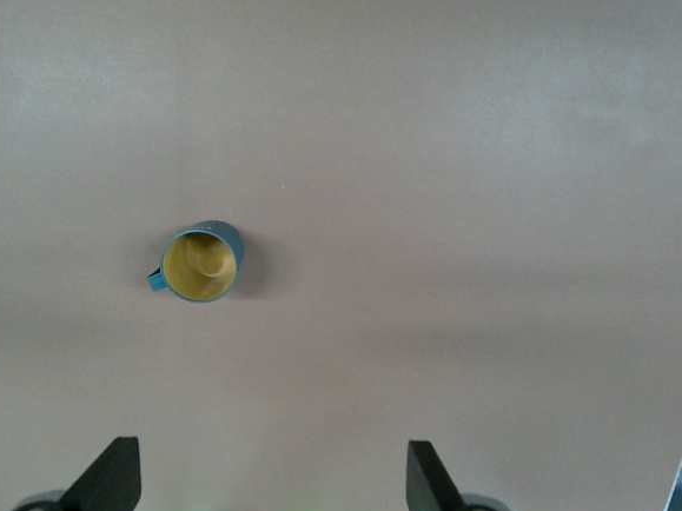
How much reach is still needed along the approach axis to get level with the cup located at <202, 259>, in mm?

Estimated 430mm.

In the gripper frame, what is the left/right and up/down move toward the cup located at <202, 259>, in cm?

Move 12cm left and 4cm up.

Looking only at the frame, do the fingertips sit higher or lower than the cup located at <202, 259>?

The fingertips are lower in the frame.

